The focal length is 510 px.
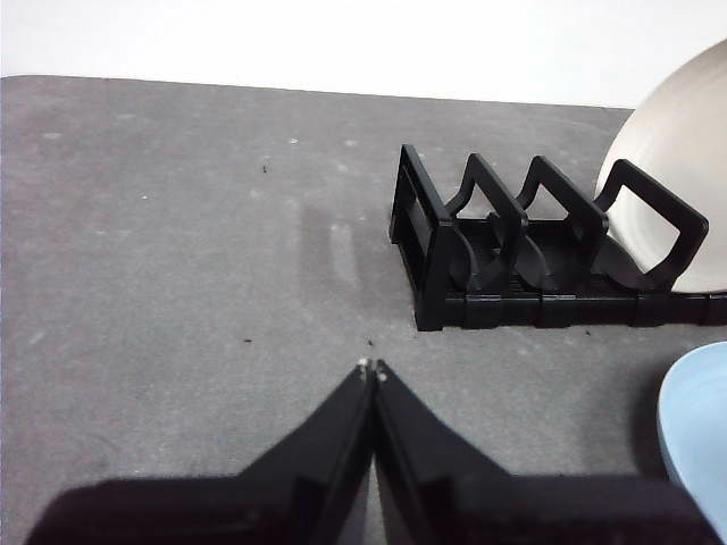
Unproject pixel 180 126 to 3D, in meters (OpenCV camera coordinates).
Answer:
(-0.210, -0.160, 0.566)

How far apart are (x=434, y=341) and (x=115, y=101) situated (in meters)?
0.512

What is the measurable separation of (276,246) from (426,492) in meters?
0.333

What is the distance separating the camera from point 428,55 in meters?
0.735

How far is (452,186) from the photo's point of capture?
512 mm

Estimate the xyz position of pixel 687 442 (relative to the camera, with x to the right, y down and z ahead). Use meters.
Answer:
(0.163, 0.087, 0.267)

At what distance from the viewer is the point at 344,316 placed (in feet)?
1.087

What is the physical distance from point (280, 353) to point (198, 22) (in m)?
0.548

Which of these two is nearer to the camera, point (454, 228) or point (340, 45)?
point (454, 228)

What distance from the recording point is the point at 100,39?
660 millimetres

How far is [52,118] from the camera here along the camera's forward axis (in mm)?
551

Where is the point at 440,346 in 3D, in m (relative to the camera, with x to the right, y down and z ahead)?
(0.042, 0.045, 0.316)

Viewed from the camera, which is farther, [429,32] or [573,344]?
[429,32]

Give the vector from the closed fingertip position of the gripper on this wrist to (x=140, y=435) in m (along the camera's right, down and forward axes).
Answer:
(-0.110, 0.050, 0.113)

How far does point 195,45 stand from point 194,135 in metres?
0.207

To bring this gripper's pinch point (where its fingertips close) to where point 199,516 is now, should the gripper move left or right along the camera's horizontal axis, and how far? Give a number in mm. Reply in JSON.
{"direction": "left", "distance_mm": 17}

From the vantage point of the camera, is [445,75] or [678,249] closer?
[678,249]

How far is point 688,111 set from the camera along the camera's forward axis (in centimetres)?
40.3

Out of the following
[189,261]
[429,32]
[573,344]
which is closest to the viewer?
[573,344]

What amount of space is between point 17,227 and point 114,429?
0.709 feet

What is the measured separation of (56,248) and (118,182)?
10.7 centimetres

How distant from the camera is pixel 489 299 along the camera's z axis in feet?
1.054

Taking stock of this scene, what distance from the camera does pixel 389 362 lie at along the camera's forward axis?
301 millimetres

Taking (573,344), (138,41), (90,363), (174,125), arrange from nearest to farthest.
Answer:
(90,363), (573,344), (174,125), (138,41)

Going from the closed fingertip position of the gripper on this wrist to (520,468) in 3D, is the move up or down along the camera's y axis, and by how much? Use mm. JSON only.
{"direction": "down", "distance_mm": 68}

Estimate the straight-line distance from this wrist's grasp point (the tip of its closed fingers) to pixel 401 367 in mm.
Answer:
169

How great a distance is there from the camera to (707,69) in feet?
1.284
